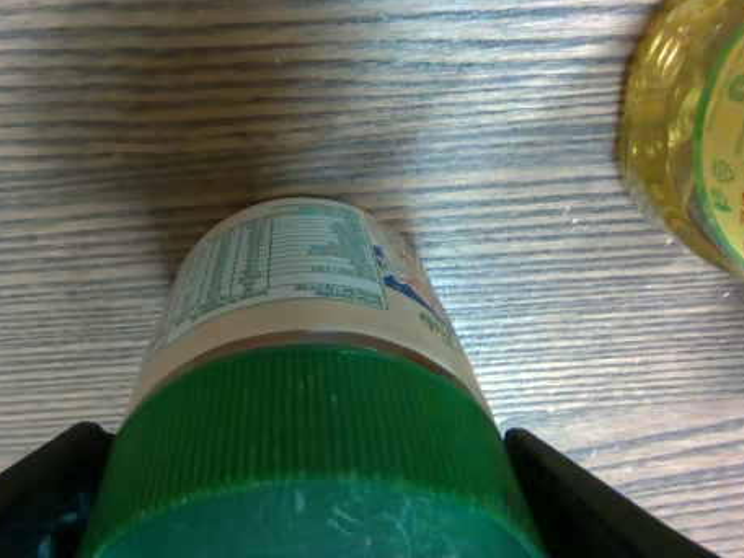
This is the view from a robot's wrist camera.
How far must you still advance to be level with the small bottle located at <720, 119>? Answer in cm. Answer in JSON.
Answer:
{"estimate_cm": 2.6}
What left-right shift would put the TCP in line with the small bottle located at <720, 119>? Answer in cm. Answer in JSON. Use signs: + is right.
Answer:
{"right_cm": 7.6}
